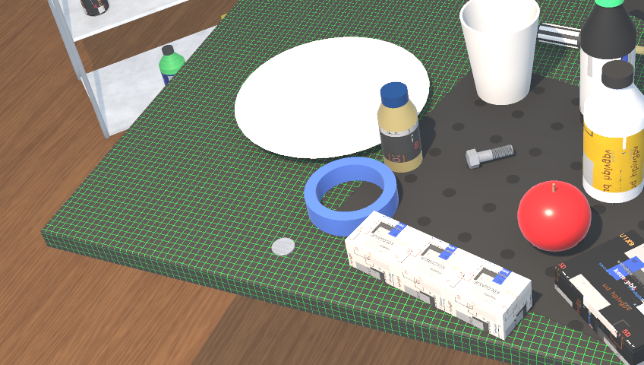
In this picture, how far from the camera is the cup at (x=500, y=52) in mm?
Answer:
1161 millimetres
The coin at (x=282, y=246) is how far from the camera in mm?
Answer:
1102 millimetres
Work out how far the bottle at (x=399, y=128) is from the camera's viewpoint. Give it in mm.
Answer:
1119 millimetres
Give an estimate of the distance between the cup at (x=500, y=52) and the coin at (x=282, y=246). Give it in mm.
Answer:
330 millimetres
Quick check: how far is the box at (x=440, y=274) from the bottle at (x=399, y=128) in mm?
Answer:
200 millimetres
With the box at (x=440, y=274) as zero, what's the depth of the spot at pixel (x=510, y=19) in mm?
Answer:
233 millimetres
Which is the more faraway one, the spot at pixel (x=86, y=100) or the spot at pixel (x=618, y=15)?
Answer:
the spot at pixel (x=86, y=100)
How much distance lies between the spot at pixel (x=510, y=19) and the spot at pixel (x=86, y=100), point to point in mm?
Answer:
1828 millimetres
